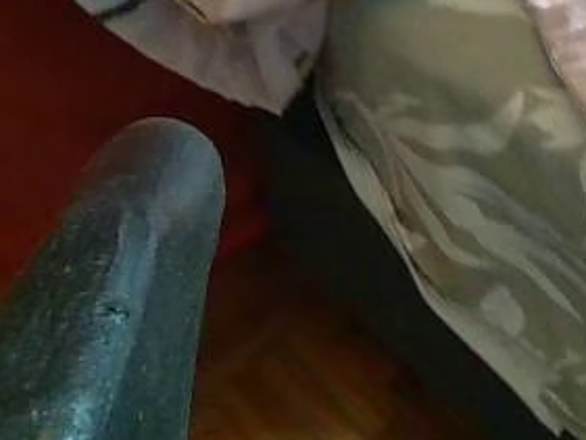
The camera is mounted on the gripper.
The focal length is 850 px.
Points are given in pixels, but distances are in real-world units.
(1) Distance, the spot at pixel [566, 340] to the spot at pixel [388, 40]? No need to be exact.
Solution: Around 23 centimeters.
(2) What distance is the spot at pixel [580, 30] from the camera at? No need to be exact.
Solution: Around 44 centimeters.
(3) Camera distance of the spot at pixel [318, 76]? No need to be exact.
Solution: Around 62 centimeters.
(4) does the spot at pixel [388, 40] sit closer to the lens than the spot at pixel [169, 399] does
Solution: No.
(5) What's the distance from my viewpoint to the spot at pixel [411, 438]? No need to be exact.
Solution: Around 79 centimeters.
(6) Camera-to-spot at pixel [86, 9] range? No need to be exact.
Solution: Around 56 centimeters.
(7) does the spot at pixel [566, 340] exceed 27 centimeters in distance from the camera
Solution: Yes.
